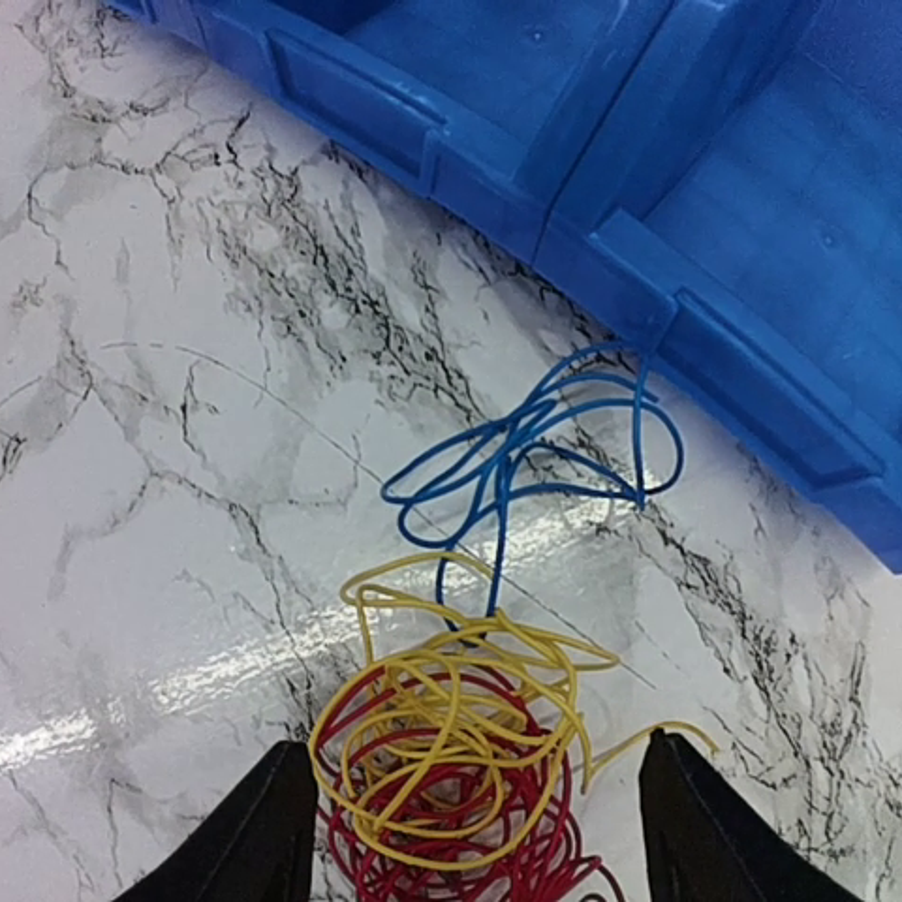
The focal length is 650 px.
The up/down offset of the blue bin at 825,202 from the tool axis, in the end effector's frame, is 8 cm up.
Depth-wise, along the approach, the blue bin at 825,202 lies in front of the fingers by 19 cm.
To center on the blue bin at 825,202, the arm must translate right.
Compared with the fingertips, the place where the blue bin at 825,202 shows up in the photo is higher.
